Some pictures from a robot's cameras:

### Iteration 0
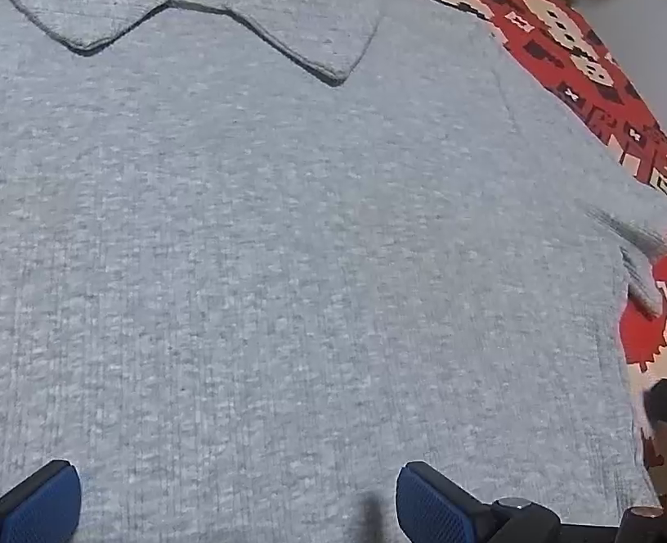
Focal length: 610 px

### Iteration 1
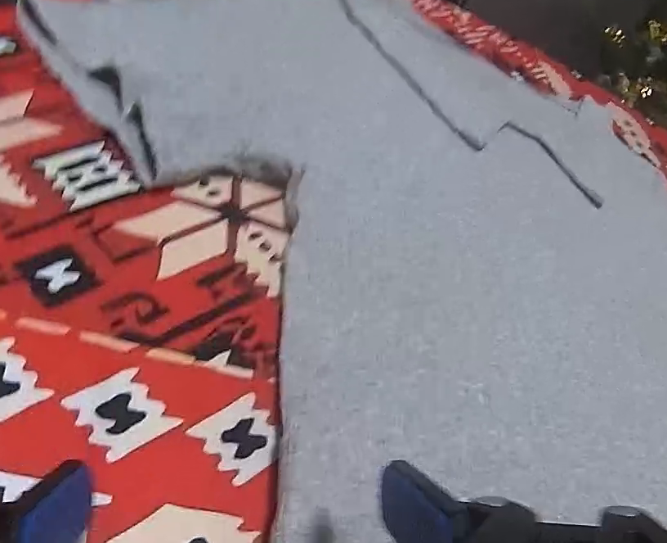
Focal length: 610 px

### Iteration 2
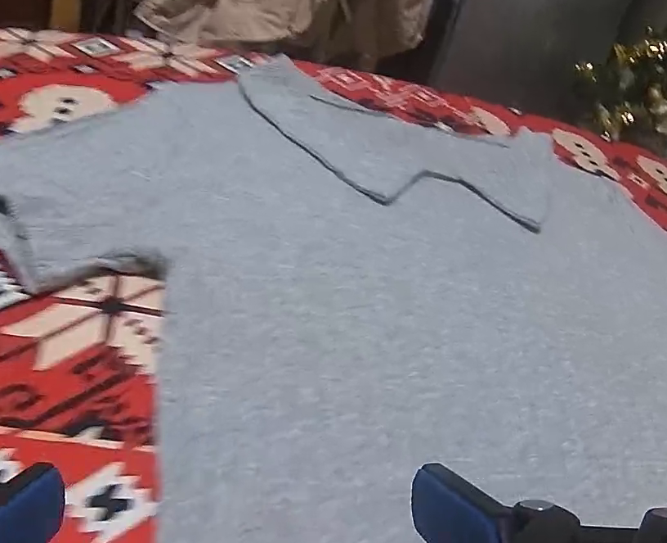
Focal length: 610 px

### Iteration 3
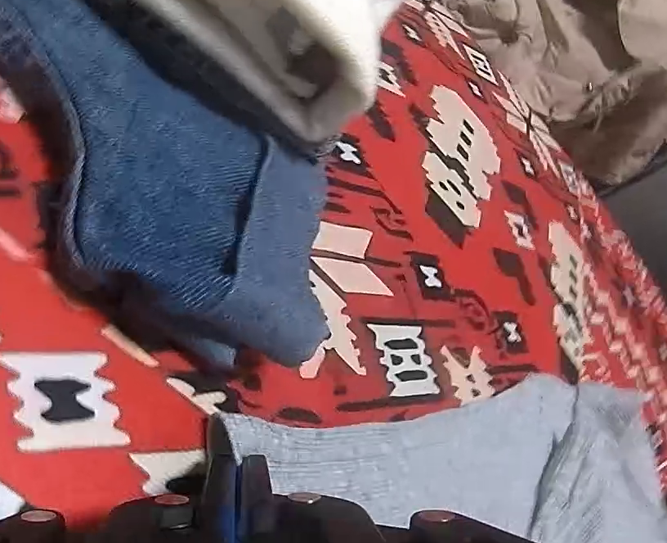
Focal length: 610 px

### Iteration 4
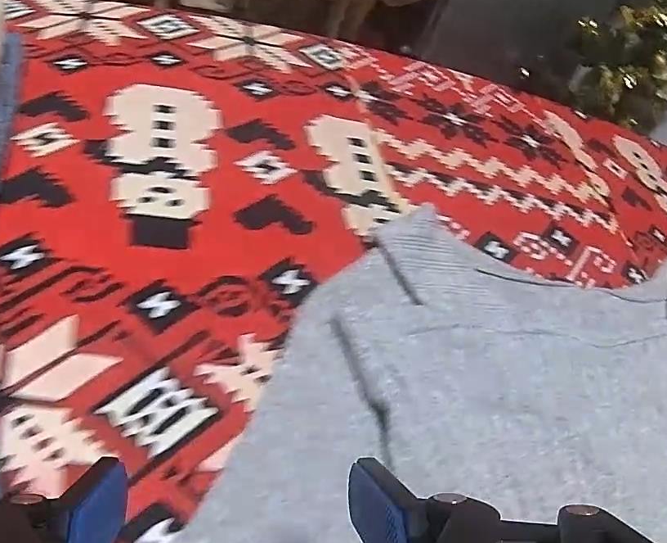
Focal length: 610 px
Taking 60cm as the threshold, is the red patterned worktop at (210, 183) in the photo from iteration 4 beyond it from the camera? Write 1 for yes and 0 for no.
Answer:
0
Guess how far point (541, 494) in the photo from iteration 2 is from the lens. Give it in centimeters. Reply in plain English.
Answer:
That's 25.4cm.
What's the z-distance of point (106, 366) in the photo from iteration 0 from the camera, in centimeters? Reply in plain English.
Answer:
It's roughly 17.2cm from the lens.
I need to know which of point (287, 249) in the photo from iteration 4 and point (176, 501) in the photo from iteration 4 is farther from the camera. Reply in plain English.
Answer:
Farther: point (287, 249) in the photo from iteration 4
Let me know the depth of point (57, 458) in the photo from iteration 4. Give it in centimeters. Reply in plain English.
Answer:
Estimated at 20.3cm.
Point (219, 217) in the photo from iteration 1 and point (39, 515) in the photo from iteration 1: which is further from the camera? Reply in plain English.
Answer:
That's point (219, 217) in the photo from iteration 1.
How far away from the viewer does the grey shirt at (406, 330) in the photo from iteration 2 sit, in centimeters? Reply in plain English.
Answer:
Its depth is about 31.2cm.
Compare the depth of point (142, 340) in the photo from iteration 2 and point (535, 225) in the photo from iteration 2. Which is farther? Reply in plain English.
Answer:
It would be point (535, 225) in the photo from iteration 2.
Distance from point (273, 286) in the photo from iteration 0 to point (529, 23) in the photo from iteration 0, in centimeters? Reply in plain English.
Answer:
It comes to 39.4cm.
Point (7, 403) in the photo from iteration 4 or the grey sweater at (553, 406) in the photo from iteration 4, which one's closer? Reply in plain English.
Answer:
Point (7, 403) in the photo from iteration 4.
